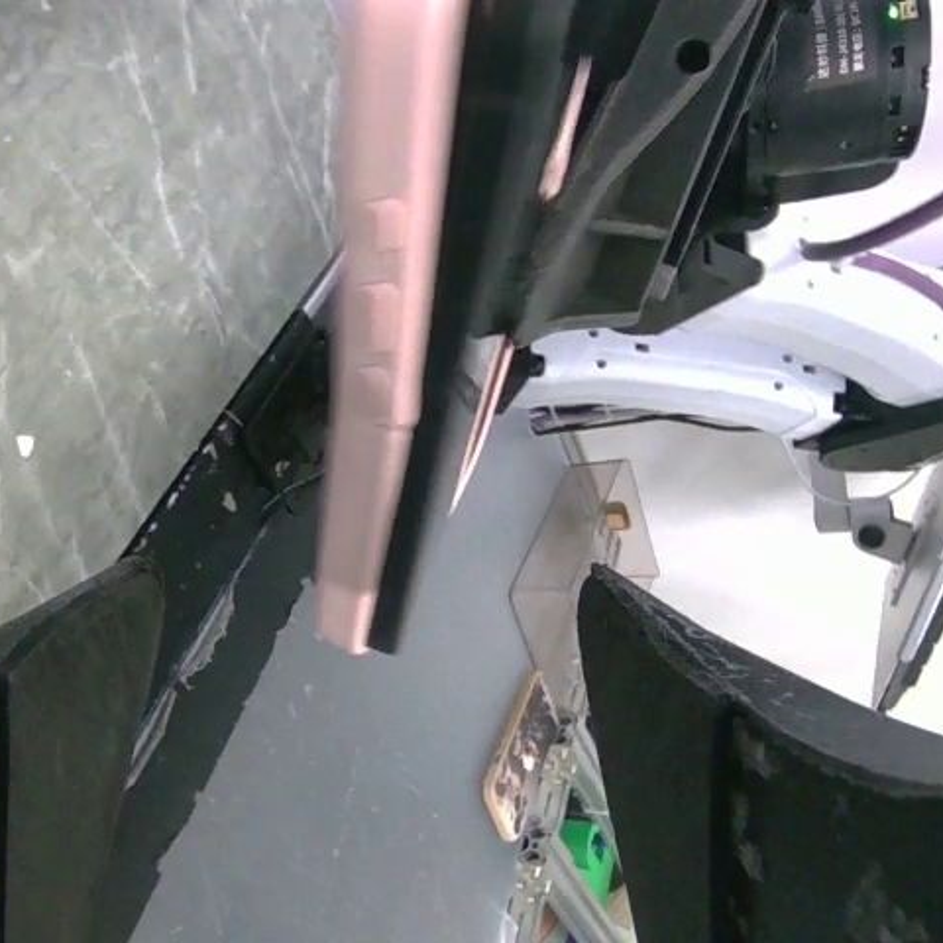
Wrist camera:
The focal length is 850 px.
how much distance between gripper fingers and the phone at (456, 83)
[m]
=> 0.083m
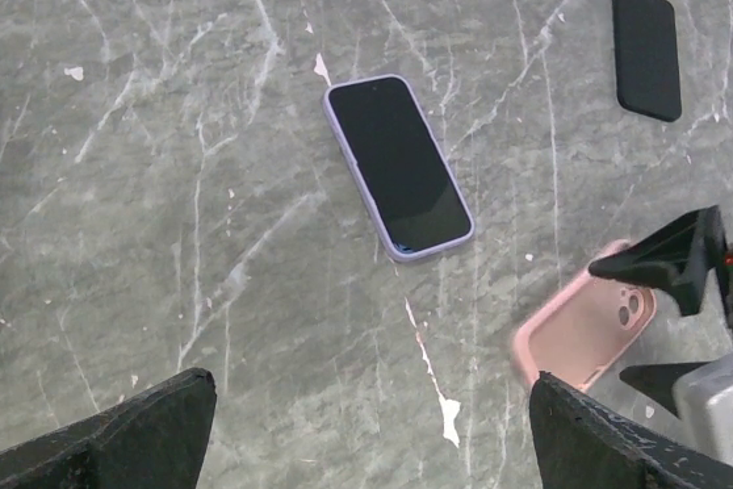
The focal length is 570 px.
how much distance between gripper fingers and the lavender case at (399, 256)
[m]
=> 0.278m
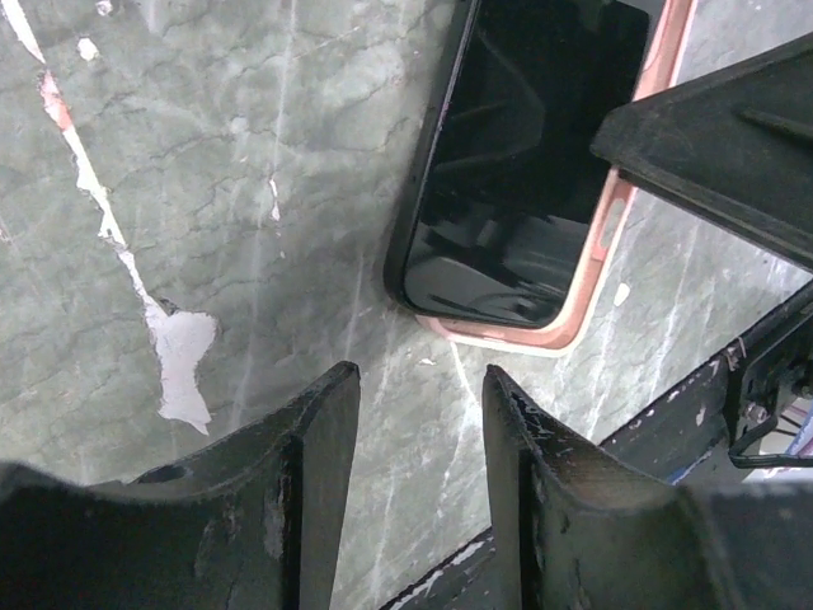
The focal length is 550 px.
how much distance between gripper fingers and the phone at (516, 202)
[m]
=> 0.060m
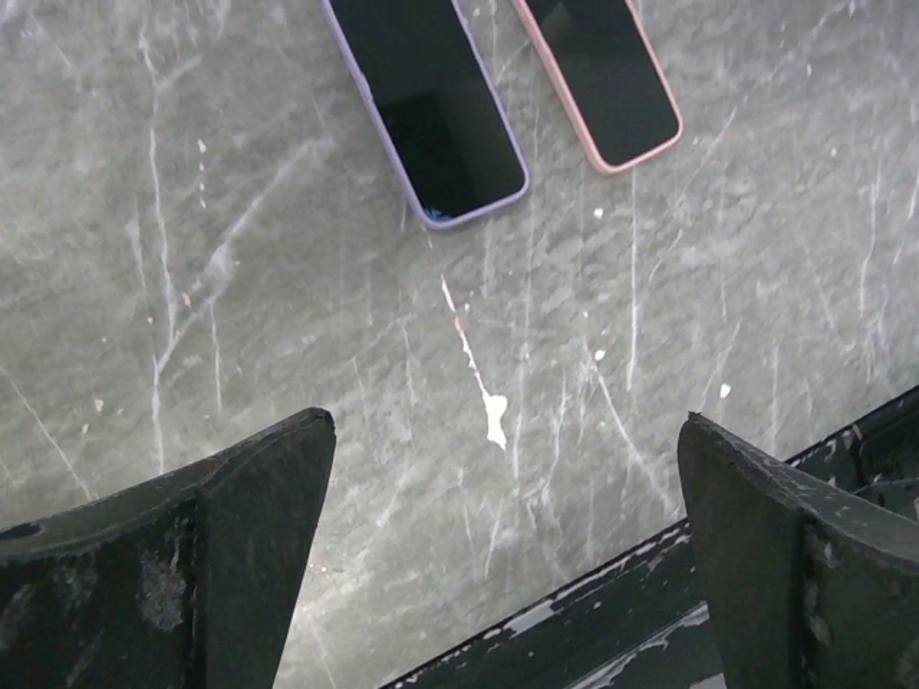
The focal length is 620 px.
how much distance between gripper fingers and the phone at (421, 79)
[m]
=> 0.279m
